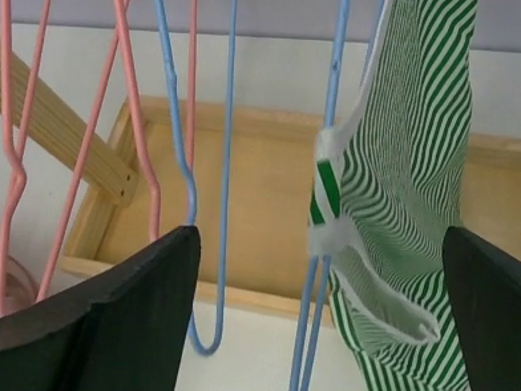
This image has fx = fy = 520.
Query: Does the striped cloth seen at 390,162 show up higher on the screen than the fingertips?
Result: Yes.
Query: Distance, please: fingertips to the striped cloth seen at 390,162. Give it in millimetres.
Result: ~128 millimetres.
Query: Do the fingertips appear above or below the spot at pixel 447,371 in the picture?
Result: Above.
